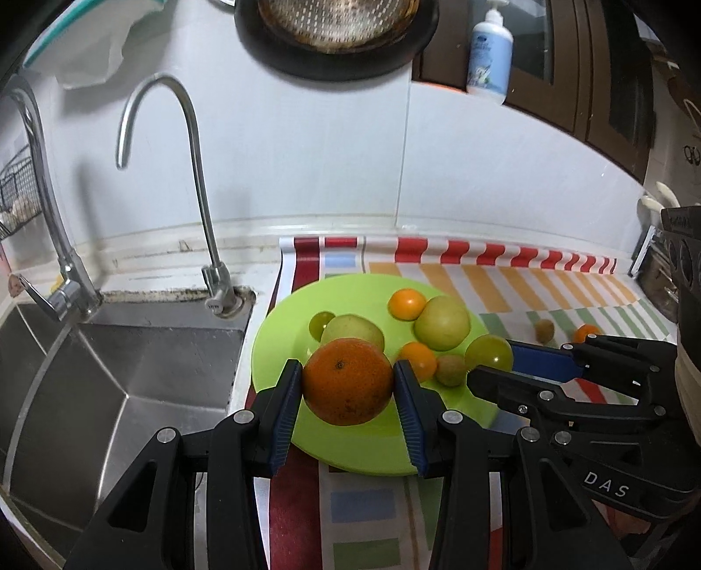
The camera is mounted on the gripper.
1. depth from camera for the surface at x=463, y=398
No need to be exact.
0.19m
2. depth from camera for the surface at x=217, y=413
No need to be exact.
0.20m
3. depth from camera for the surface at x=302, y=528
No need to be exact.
0.12m
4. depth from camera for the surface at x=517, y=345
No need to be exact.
0.13m
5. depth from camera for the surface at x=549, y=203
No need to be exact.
0.34m
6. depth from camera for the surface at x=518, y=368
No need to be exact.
0.13m
